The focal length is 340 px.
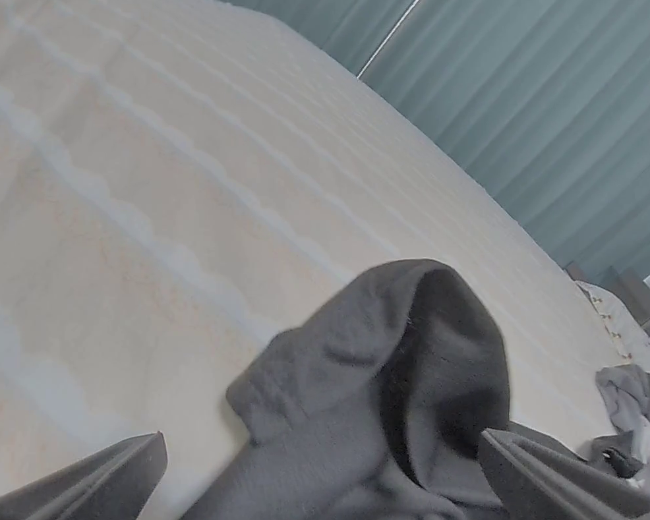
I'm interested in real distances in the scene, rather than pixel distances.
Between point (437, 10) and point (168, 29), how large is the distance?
121.3 centimetres

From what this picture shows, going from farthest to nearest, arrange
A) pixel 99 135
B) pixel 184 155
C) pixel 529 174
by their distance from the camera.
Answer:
pixel 529 174 > pixel 184 155 > pixel 99 135

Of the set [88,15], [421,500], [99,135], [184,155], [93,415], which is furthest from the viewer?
[88,15]

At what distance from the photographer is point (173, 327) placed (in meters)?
0.118

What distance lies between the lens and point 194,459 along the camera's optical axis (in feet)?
0.301

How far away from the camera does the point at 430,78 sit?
49.02 inches

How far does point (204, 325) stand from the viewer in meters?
0.127

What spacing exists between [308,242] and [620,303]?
1.370m

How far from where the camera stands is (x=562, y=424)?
270mm

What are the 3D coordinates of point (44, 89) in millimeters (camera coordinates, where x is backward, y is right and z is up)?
(-149, -161, 100)

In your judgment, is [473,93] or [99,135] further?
[473,93]

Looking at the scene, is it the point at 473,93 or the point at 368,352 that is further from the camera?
the point at 473,93

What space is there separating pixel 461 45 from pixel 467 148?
1.364ft

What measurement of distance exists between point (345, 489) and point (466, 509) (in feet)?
0.228

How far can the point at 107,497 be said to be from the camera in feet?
0.190

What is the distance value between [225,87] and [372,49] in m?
1.203

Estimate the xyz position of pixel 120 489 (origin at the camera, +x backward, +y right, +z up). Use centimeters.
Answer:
(-6.3, -4.9, -5.5)

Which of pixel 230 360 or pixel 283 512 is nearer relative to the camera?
pixel 283 512

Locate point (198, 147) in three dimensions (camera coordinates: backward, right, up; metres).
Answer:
(-0.205, -0.080, 0.072)

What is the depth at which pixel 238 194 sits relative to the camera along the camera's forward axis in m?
0.198

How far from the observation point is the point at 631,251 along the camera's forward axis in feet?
4.354

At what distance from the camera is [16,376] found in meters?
0.073

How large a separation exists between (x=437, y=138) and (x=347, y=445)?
144.0 centimetres
